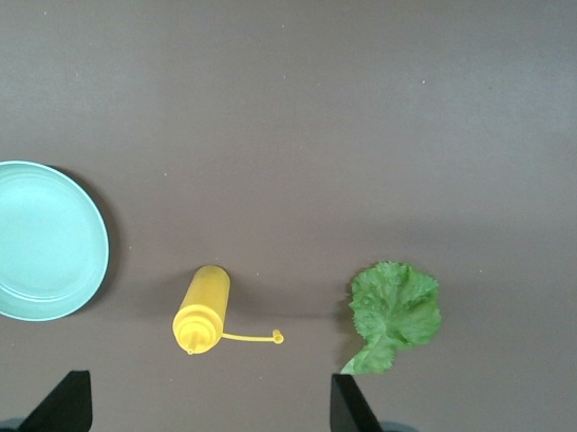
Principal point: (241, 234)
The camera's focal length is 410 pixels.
The lettuce's position minus the fingertip position, in camera axes x right, y down, z forward, units of m: what is it?
=> (0.204, 0.021, 0.349)
Could you estimate how far the yellow squeeze bottle is from the gripper's fingertips in each direction? Please give signed x, y, z in m, where the axes are x right, y down, z forward.
=> (-0.027, 0.016, 0.208)
